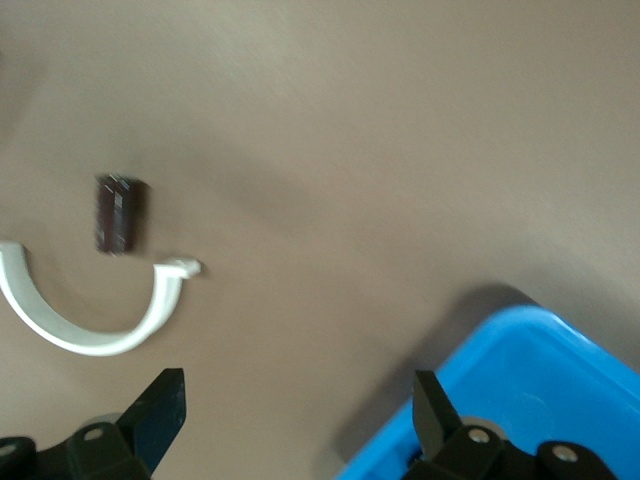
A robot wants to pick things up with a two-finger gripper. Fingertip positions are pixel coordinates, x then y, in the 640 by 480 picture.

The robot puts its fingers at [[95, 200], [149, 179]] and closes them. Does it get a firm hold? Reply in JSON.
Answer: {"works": true}

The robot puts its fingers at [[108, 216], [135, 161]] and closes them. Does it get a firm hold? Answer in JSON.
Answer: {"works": false, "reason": "finger_hits_object"}

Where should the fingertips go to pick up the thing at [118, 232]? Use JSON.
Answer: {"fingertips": [[92, 208], [156, 223]]}

